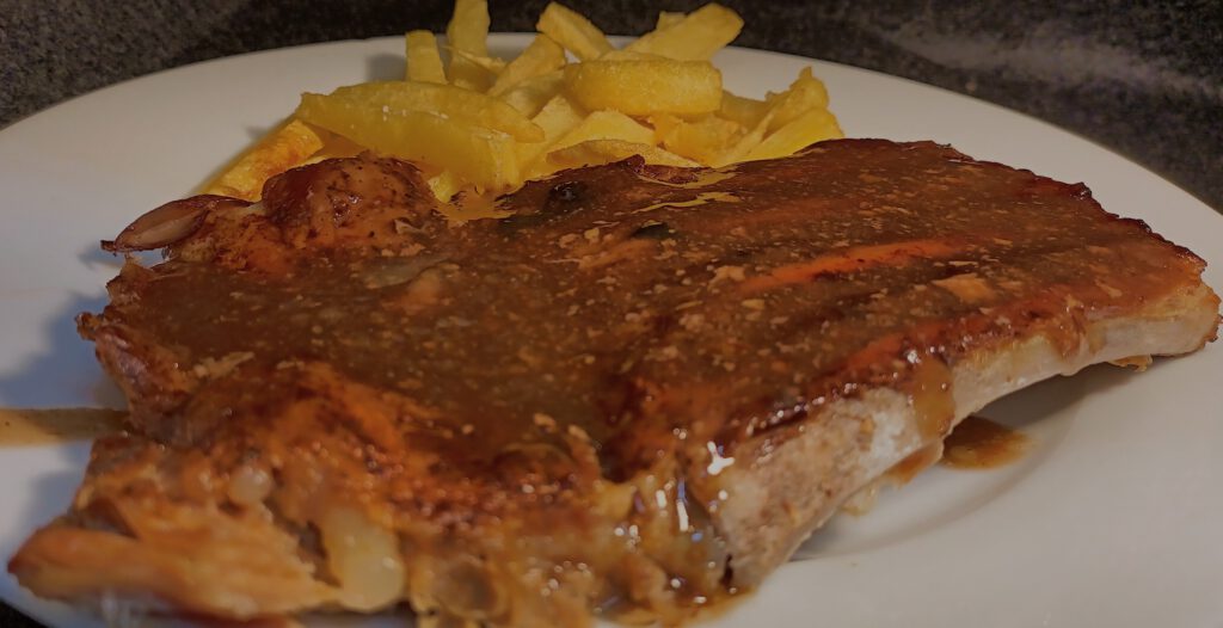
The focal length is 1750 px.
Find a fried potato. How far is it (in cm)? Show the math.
Position in the image: (418, 137)
Edge pixels: (301, 103), (516, 166)
Span in pixels = √((516 - 301)² + (166 - 103)²) = 224 px
Actual span ≈ 5.5 cm
Distance = focal length · actual span / span in pixels = 1750 · 5.5 / 224 = 43.0 cm
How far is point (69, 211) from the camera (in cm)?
42.1
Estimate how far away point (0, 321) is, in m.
0.38
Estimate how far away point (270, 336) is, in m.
0.33
